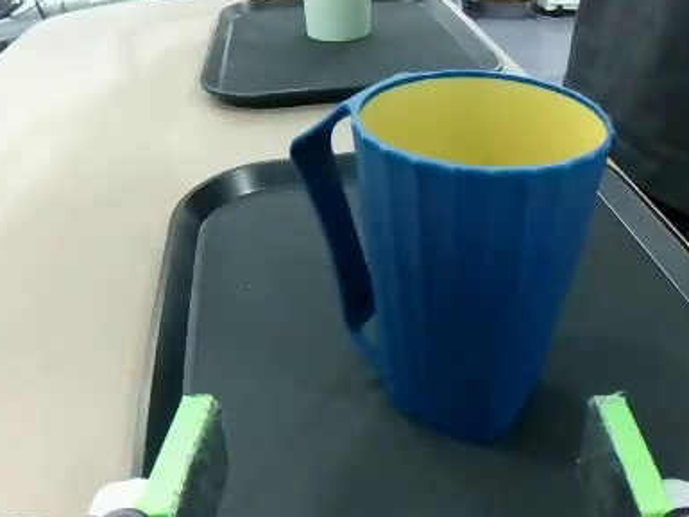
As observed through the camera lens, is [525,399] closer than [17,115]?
Yes

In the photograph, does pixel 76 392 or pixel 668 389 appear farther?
pixel 76 392

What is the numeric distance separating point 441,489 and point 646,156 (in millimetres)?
293

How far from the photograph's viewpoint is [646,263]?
1.046 feet

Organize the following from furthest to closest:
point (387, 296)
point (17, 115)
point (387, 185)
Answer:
point (17, 115) > point (387, 296) > point (387, 185)

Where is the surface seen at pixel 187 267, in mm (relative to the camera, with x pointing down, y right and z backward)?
(5, -82, -331)

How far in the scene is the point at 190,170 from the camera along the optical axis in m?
0.437

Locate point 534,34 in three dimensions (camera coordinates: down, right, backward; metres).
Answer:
(-1.275, 1.059, -3.414)

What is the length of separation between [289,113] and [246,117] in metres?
0.035

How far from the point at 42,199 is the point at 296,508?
0.307 m

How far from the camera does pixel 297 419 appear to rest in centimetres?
25.2

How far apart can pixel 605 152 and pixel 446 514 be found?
13.2 cm

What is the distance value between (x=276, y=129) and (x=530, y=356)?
314mm

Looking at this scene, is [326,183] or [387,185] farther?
[326,183]

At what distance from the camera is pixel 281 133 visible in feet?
1.555

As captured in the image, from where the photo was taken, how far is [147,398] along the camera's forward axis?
0.821 ft

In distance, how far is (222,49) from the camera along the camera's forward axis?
634 mm

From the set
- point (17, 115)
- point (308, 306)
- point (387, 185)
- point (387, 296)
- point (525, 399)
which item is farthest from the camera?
point (17, 115)

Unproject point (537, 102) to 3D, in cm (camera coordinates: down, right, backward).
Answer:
(-5.3, 6.5, -20.9)

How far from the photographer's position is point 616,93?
1.439ft

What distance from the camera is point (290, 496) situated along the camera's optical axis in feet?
0.729

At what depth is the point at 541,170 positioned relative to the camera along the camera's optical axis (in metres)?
0.164

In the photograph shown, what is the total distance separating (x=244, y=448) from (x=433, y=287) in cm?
10.4
